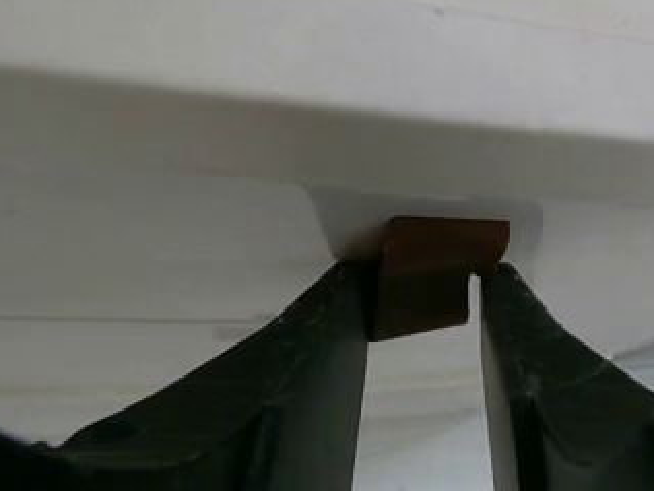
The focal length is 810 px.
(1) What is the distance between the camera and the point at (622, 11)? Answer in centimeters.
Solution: around 12.3 centimeters
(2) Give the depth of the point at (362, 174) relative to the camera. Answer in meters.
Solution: around 0.104 meters
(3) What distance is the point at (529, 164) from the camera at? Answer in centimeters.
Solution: around 10.7 centimeters
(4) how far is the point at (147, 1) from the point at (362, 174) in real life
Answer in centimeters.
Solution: around 3.4 centimeters
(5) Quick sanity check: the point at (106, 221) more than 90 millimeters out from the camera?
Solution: yes
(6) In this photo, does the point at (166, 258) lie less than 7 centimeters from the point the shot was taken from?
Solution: no
